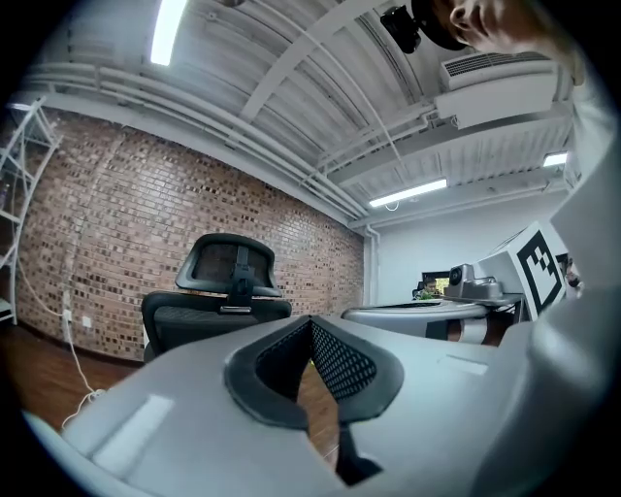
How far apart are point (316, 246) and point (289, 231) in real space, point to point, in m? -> approx 0.611 m
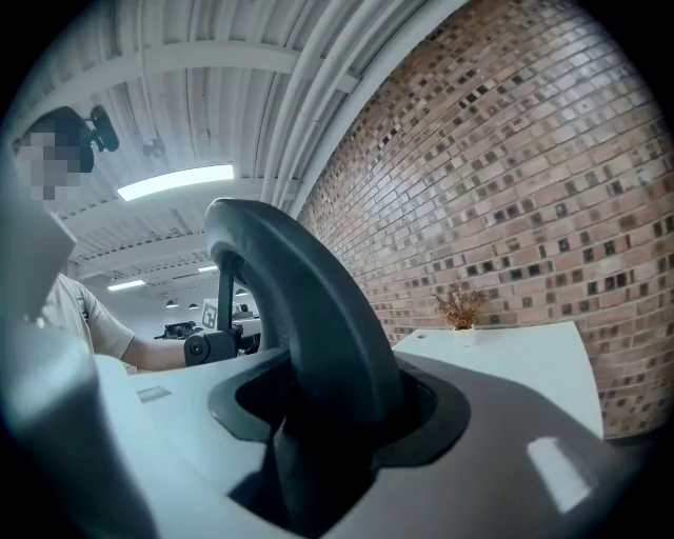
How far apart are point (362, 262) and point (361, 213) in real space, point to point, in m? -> approx 0.388 m
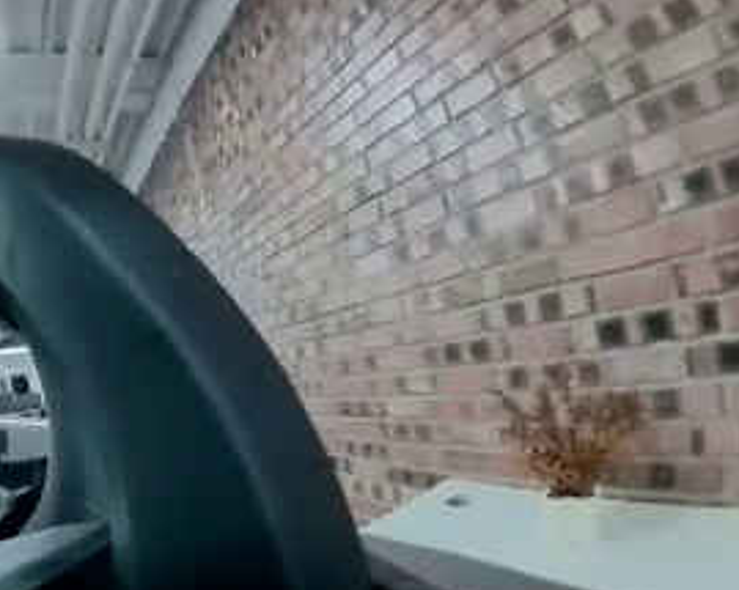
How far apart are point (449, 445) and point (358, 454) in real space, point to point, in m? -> approx 0.330 m
